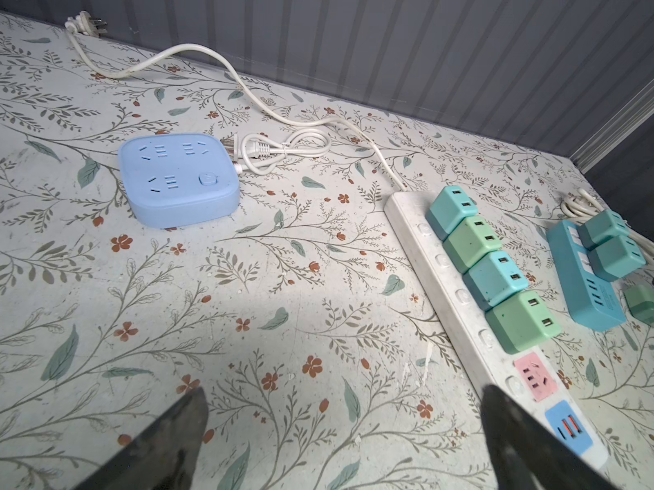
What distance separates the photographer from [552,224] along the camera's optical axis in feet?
1.49

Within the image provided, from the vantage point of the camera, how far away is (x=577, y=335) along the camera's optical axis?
12.86 inches

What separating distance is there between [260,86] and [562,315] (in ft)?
1.78

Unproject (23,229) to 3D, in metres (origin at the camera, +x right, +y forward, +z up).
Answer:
(-0.251, 0.244, 0.012)

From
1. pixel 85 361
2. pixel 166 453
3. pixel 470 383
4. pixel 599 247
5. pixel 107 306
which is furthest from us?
pixel 599 247

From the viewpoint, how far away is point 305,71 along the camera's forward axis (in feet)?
1.68

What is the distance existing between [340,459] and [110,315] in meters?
0.20

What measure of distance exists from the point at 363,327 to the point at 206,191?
7.68 inches

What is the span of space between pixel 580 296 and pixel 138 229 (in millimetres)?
516

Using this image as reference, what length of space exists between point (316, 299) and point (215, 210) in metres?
0.13

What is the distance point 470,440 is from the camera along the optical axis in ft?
0.76

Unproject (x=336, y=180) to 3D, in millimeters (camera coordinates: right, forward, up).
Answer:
(14, 379, 83)

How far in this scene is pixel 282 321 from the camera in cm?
25.1

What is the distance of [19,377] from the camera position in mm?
191

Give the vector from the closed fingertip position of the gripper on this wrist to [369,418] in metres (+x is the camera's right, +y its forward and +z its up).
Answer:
(0.030, 0.129, -0.082)

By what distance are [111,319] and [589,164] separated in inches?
38.30

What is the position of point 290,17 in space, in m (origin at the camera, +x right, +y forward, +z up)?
(-0.058, 0.448, 0.342)

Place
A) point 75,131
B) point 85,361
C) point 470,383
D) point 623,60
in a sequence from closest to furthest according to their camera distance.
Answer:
point 85,361 < point 470,383 < point 75,131 < point 623,60

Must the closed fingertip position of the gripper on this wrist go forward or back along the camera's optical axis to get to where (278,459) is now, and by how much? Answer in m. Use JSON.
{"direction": "forward", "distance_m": 0.102}

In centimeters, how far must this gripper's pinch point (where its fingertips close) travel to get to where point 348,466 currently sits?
14.9

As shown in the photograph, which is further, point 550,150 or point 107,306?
point 550,150

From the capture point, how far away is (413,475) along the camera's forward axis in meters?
0.21

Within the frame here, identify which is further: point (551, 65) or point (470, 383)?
point (551, 65)

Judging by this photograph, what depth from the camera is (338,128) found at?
0.45 m

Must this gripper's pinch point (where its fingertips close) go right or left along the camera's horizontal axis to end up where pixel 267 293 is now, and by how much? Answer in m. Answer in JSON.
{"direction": "left", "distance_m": 0.060}

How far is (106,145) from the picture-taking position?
0.31m
